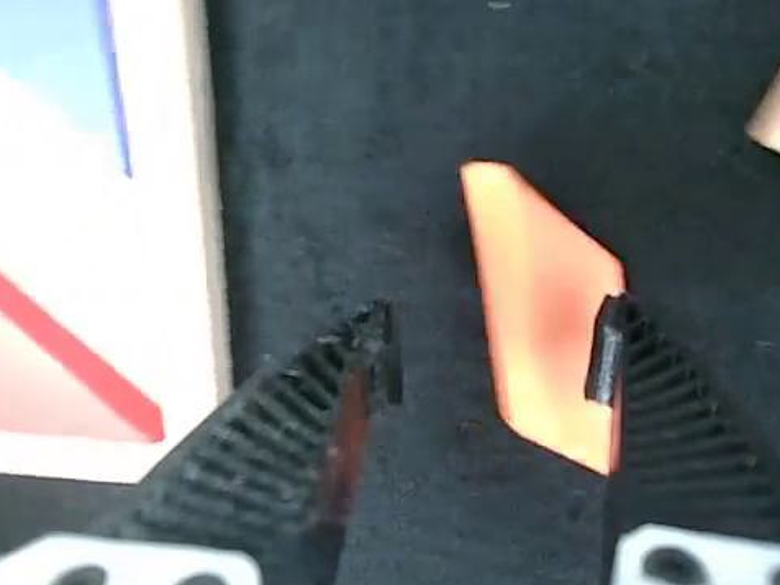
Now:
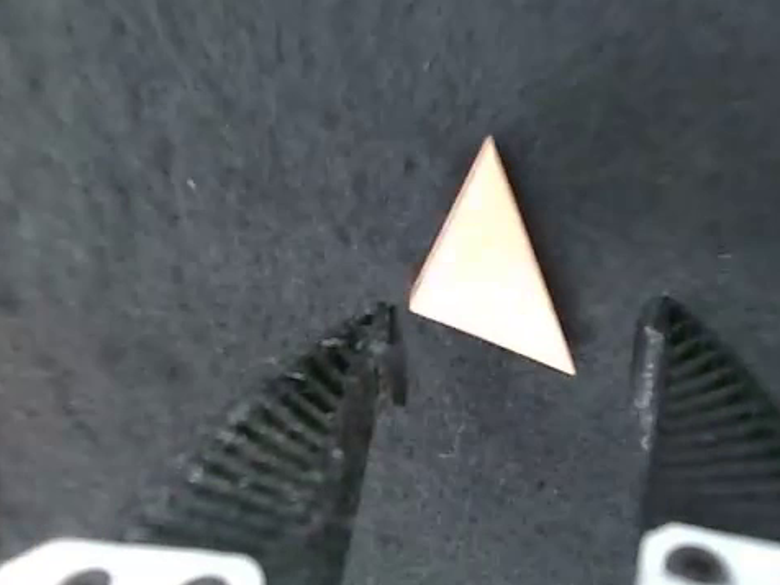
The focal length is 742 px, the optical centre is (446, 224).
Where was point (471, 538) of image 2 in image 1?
[773, 445]
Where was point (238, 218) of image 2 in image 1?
[550, 44]
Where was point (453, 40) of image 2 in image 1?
out of view
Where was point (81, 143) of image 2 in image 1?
out of view
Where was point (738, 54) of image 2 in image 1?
out of view
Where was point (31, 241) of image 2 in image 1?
[311, 81]
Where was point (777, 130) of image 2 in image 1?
out of view
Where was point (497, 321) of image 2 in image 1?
out of view
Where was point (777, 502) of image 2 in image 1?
on the gripper
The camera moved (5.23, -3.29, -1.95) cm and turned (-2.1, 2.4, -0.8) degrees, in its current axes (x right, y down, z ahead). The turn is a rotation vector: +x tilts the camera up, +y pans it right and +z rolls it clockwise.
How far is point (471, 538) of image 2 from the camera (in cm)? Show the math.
In image 1: (773, 445)
Lens distortion: small
Without the rotation = (773, 445) rotated by (2.1, -2.4, 0.8) degrees = (731, 416)
Disparity in x = 731 − 471 = 260 px
Pixels from centre = 731 − 446 = 285 px
Depth = (focal length × move right − pixels from centre × move ahead) / disparity = (742 × 5.23 − 285 × (-1.95)) / 260 = (3880.66 − (-555.75)) / 260 = 4436.41 / 260 = 17.1 cm
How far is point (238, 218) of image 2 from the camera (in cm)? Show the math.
In image 1: (550, 44)
Lens distortion: small
Without the rotation = (550, 44) rotated by (2.1, -2.4, 0.8) degrees = (522, 17)
Disparity in x = 522 − 238 = 284 px
Pixels from centre = 522 − 446 = 76 px
Depth = (focal length × move right − pixels from centre × move ahead) / disparity = (742 × 5.23 − 76 × (-1.95)) / 284 = (3880.66 − (-148.2)) / 284 = 4028.86 / 284 = 14.2 cm
